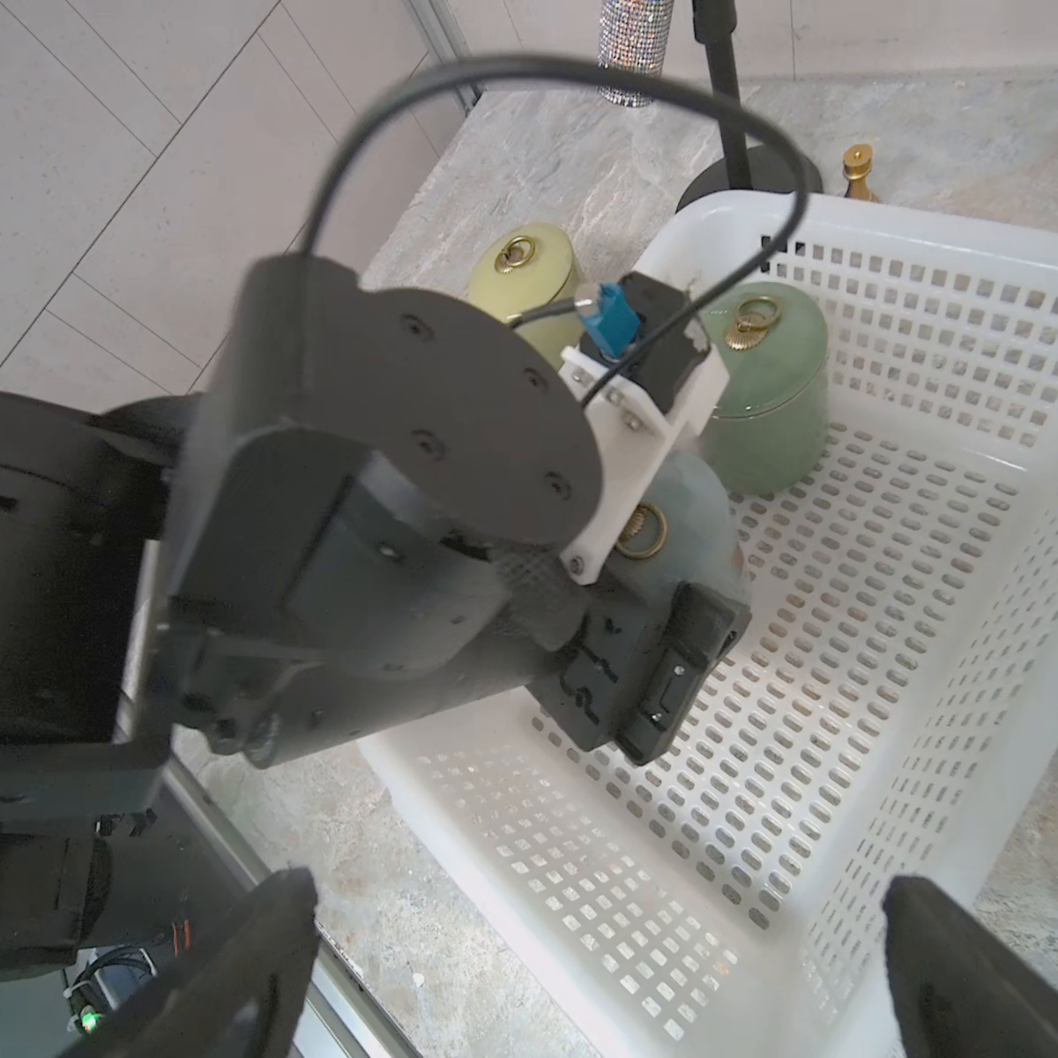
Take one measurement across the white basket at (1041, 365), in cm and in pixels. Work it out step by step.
Real size ≈ 35.9 cm
Opposite edges: (571, 1014), (983, 222)
Size in pixels = √((983 − 571)² + (1014 − 222)²) = 893 px
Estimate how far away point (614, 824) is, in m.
0.336
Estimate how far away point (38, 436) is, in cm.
12.2
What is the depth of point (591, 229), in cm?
54.3
